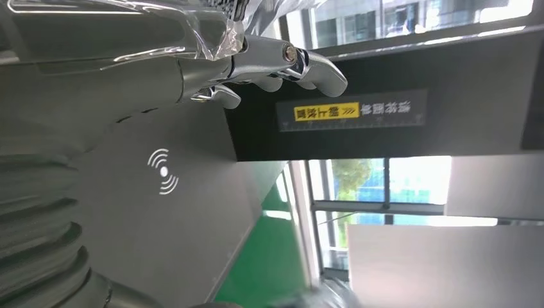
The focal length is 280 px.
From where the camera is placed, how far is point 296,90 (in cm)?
33.1
